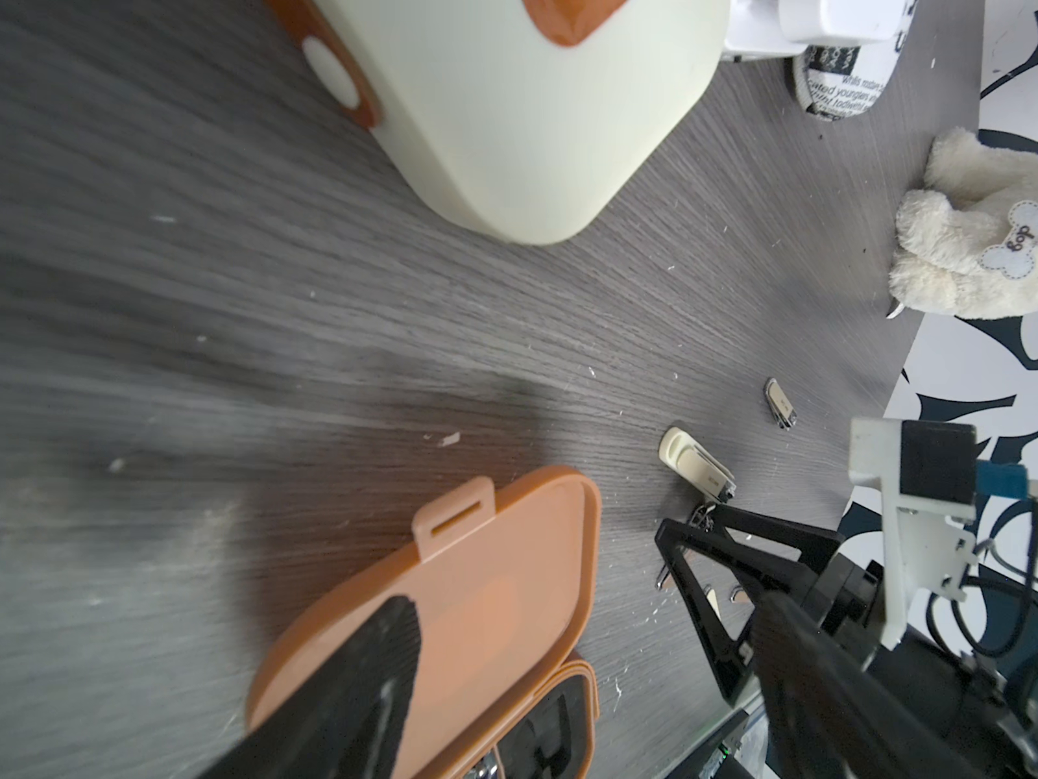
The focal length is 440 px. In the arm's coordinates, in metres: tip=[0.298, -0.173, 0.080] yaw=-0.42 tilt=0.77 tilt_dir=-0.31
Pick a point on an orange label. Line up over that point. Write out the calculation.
Orange label: at (568, 25)
Going straight down, the gripper lands at: (488, 536)
Error right in the image ≈ 0.030 m
Error up in the image ≈ 0.113 m
Image right, in the arm's axes = (cos(yaw), sin(yaw)) = (cos(-0.42), sin(-0.42)) = (0.913, -0.408)
Image up, in the arm's axes = (-sin(yaw), cos(yaw)) = (0.408, 0.913)
Move = error right * image right + error up * image up = 0.030 * (0.913, -0.408) + 0.113 * (0.408, 0.913) = (0.073, 0.091) m
Goal = tip + move = (0.298, -0.173) + (0.073, 0.091) = (0.371, -0.082) m
Length of the move = sqrt(0.073^2 + 0.091^2) = 0.117 m
Lined up already (within 0.02 m)? 0.117 >= 0.02, so no
